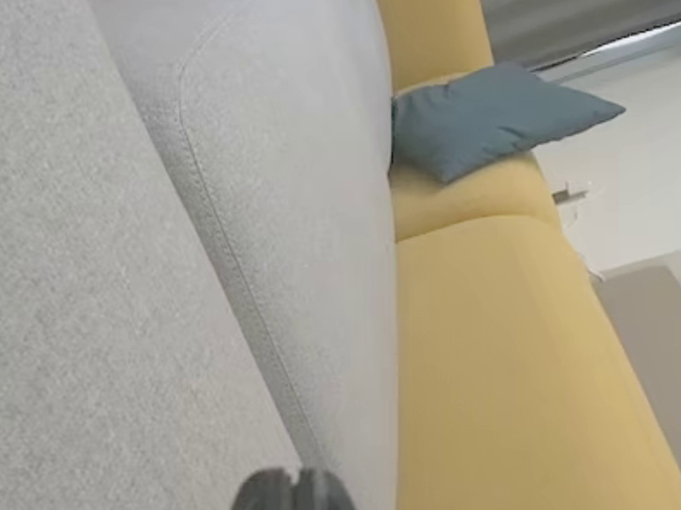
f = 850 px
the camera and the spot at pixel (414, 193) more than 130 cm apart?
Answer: yes
